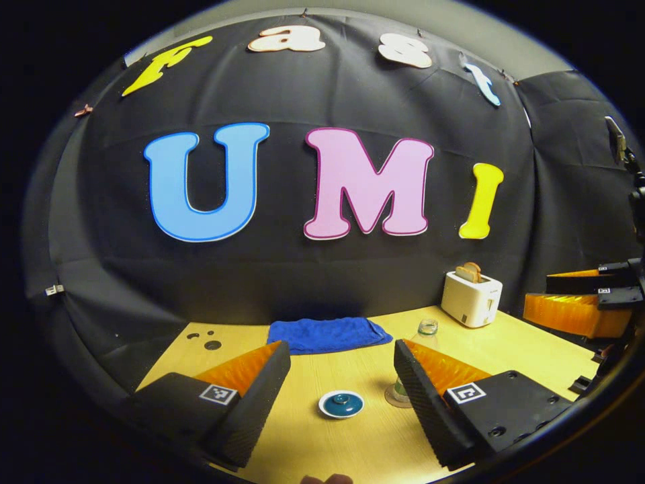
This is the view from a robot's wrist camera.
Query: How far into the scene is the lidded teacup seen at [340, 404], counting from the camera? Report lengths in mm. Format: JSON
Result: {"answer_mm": 279}
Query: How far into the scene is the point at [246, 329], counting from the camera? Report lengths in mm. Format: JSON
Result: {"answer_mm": 611}
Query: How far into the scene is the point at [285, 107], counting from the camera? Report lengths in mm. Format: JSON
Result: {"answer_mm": 428}
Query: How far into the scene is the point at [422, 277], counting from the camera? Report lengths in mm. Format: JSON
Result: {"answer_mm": 634}
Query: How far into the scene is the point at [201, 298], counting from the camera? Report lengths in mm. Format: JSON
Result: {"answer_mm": 547}
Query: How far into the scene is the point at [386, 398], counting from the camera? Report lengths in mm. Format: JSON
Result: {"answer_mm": 304}
